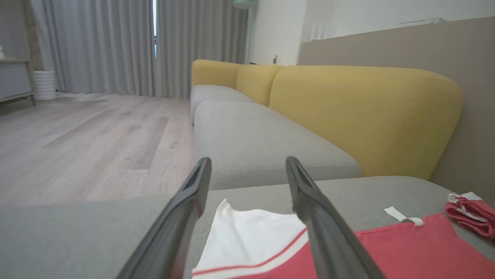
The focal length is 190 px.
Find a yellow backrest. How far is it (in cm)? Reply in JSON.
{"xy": [382, 111], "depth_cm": 65.7}
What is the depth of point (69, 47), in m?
2.661
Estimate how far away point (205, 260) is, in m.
0.220
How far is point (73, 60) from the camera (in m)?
2.730
